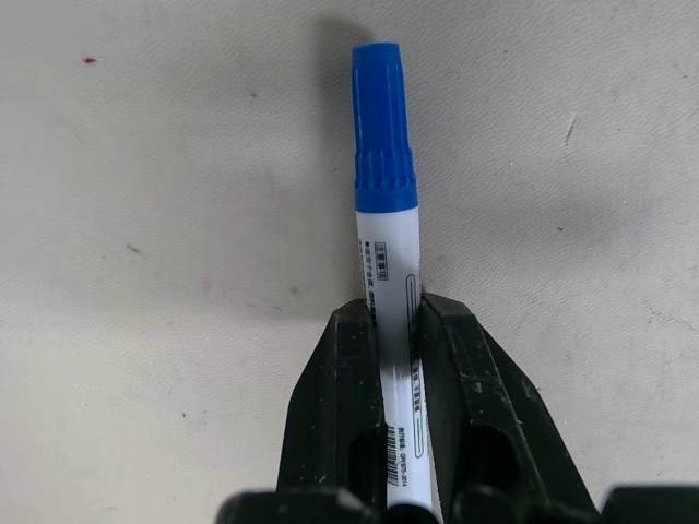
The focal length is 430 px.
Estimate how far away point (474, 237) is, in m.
0.10
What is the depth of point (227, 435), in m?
0.13
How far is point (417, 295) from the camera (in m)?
0.09
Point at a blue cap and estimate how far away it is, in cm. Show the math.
Pixel: (384, 182)
Opposite edges: (382, 43), (386, 212)
Size in pixels = sqrt((386 - 382)**2 + (212 - 43)**2) = 169 px
True size ~ 3.3 cm
Distance from the camera = focal length * true size / size in pixels = 430 * 3.3 / 169 = 8.4 cm
